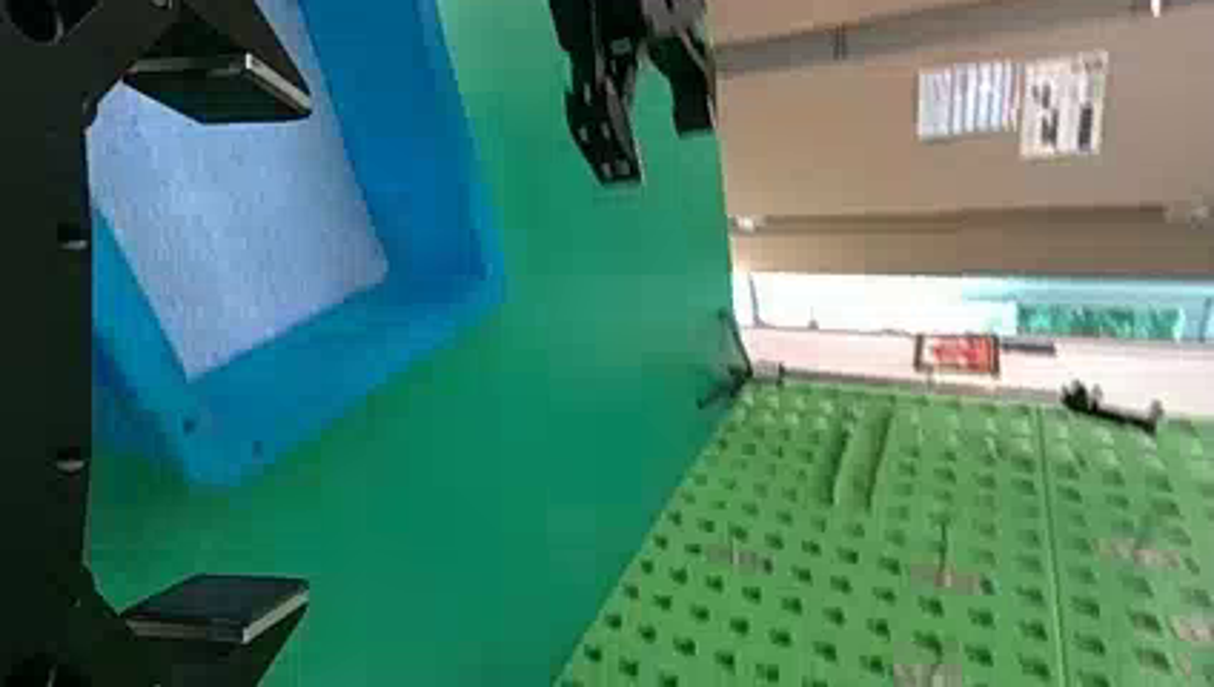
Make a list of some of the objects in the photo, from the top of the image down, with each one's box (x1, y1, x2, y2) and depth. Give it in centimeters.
1. blue plastic bin: [89, 0, 504, 487], 43.3 cm
2. green pegboard: [558, 386, 1214, 687], 83.7 cm

